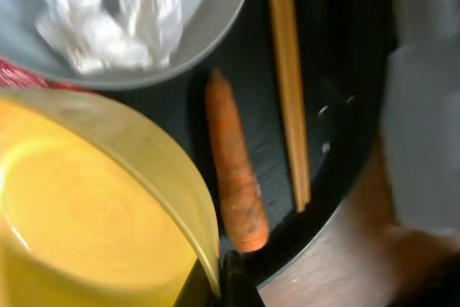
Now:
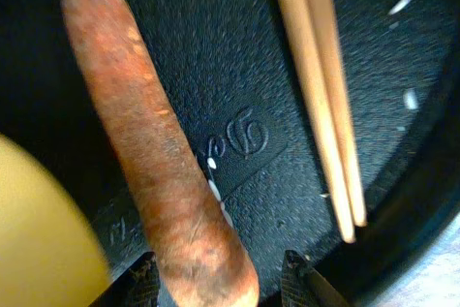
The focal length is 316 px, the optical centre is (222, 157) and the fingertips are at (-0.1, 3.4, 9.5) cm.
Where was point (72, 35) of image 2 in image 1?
[213, 101]
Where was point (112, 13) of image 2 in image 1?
[230, 95]
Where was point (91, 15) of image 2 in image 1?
[223, 95]
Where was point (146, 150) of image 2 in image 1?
[237, 154]
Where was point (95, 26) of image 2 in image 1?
[224, 99]
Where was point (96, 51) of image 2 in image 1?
[224, 110]
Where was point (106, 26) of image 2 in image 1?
[228, 100]
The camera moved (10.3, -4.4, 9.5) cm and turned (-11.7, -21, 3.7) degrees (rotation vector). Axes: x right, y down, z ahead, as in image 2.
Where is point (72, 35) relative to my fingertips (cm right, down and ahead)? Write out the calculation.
In image 1: (213, 101)
Lens distortion: small
With the camera's turn undone = (213, 101) rotated by (11.7, 21, -3.7) degrees = (330, 21)
Disparity in x = 330 − 72 = 258 px
Pixels from centre = 330 − 222 = 108 px
Depth = (focal length × move right − pixels from centre × move ahead) ÷ disparity = (316 × 10.3 − 108 × 9.5) ÷ 258 = (3254.8 − 1026) ÷ 258 = 2228.8 ÷ 258 = 8.6 cm
Right of the camera = (x − centre x) × depth ÷ focal length = (72 − 222) × 8.6 ÷ 316 = -4.1 cm
Down from the camera = (y − centre y) × depth ÷ focal length = (35 − 157) × 8.6 ÷ 316 = -3.3 cm
From the fingertips = (right, down, depth) − fingertips = (-4.1, -3.3, 8.6) − (-0.1, 3.4, 9.5) = (-4.0, -6.7, -0.9) cm
Would the fingertips close on that exact spot? no
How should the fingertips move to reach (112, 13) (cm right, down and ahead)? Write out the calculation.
In image 1: (230, 95)
Lens distortion: small
With the camera's turn undone = (230, 95) rotated by (11.7, 21, -3.7) degrees = (351, 10)
Disparity in x = 351 − 112 = 239 px
Pixels from centre = 351 − 222 = 129 px
Depth = (focal length × move right − pixels from centre × move ahead) ÷ disparity = (316 × 10.3 − 129 × 9.5) ÷ 239 = (3254.8 − 1225.5) ÷ 239 = 2029.3 ÷ 239 = 8.5 cm
Right of the camera = (x − centre x) × depth ÷ focal length = (112 − 222) × 8.5 ÷ 316 = -3.0 cm
Down from the camera = (y − centre y) × depth ÷ focal length = (13 − 157) × 8.5 ÷ 316 = -3.9 cm
From the fingertips = (right, down, depth) − fingertips = (-3.0, -3.9, 8.5) − (-0.1, 3.4, 9.5) = (-2.9, -7.3, -1.0) cm
Would the fingertips close on that exact spot? no
